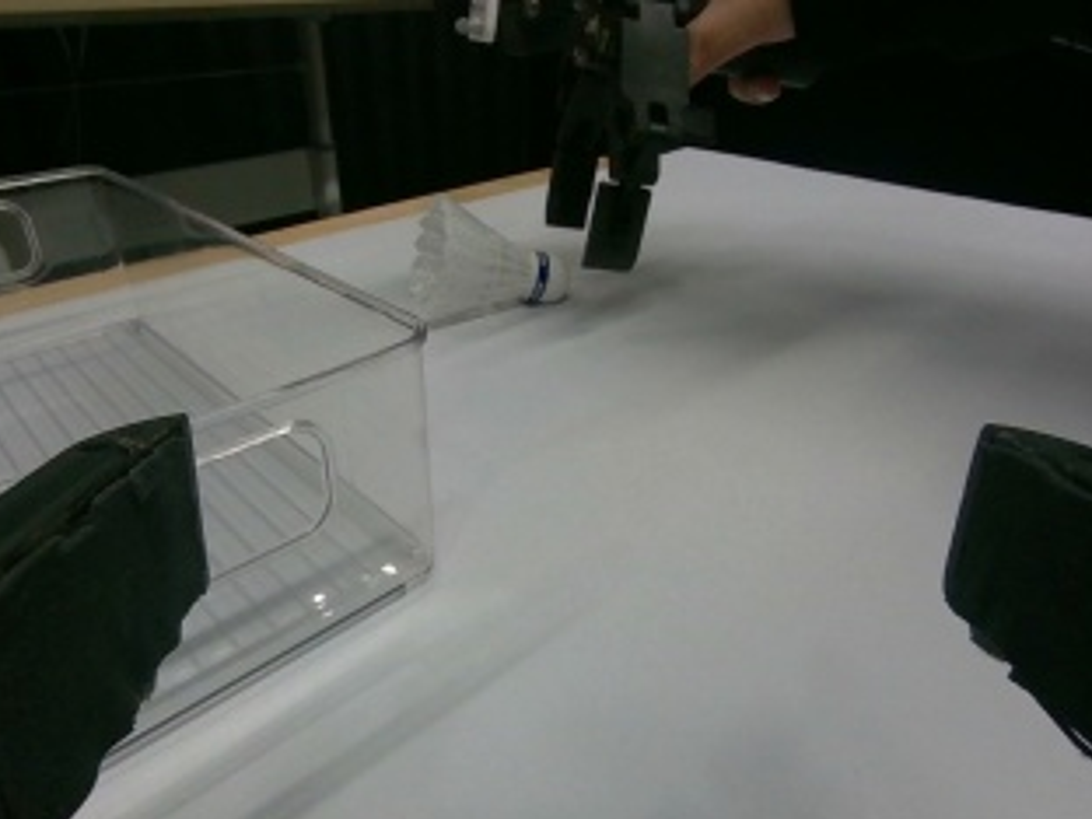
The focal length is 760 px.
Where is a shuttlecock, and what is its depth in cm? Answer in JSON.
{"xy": [481, 274], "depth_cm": 37.3}
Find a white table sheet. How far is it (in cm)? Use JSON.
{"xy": [677, 663], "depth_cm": 20.0}
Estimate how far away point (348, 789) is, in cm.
16.9
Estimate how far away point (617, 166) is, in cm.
32.8
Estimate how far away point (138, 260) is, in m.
0.350
